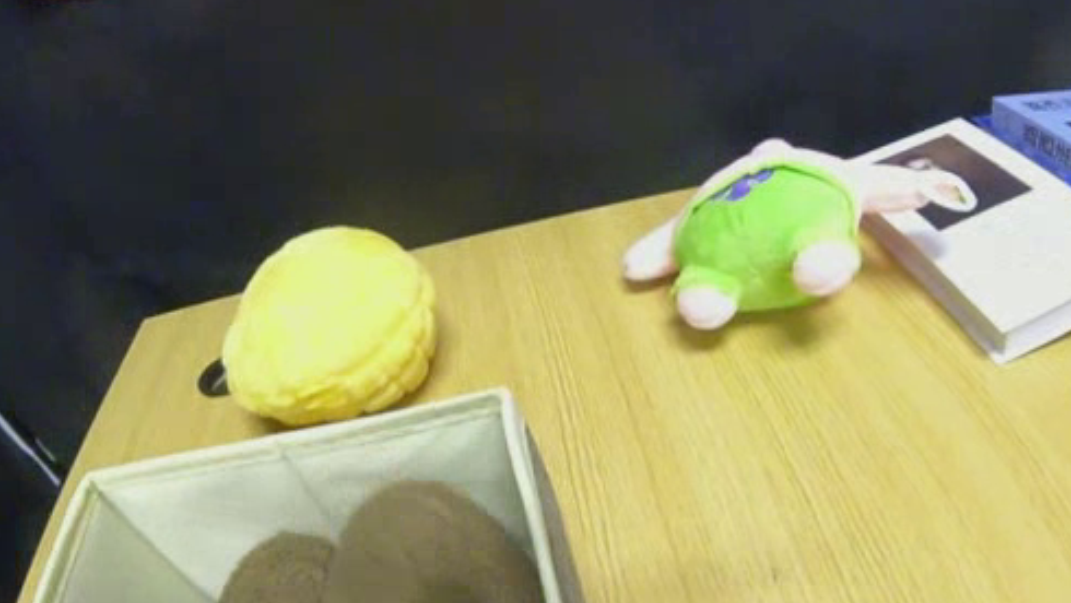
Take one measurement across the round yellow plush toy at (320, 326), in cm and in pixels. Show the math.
Actual size: about 15.0 cm
Edge pixels: (230, 326), (433, 326)
Size in pixels = 433 - 230 = 203 px
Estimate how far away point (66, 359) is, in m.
0.91
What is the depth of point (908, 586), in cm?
29.6
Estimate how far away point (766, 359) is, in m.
0.47
